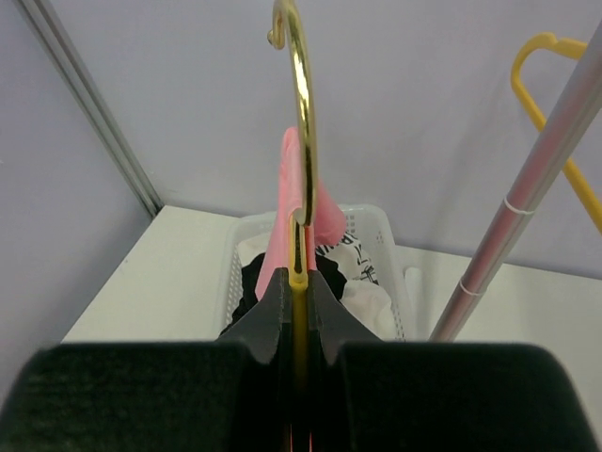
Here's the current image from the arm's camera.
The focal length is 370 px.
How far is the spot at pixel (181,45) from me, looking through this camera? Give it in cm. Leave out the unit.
51.7
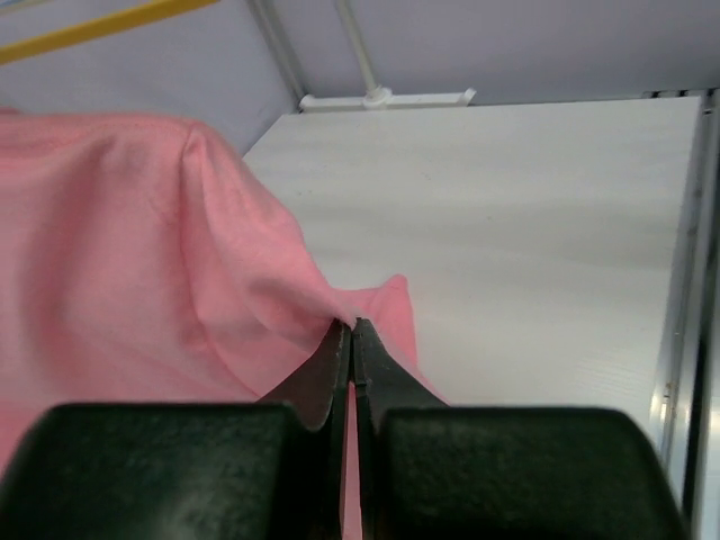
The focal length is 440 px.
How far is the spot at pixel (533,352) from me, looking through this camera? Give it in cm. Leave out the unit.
39.9
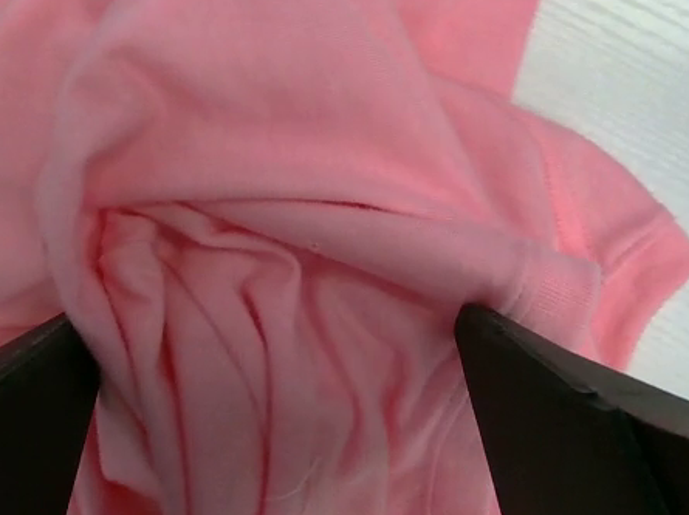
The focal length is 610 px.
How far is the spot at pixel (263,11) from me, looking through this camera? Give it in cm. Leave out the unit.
13.4
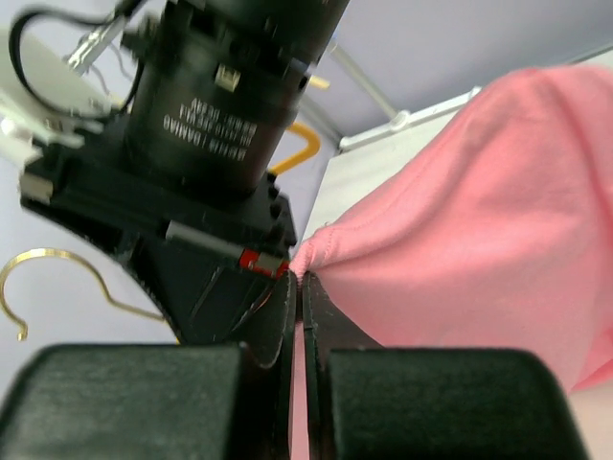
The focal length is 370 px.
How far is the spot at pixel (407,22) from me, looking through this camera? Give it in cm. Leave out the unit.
70.2
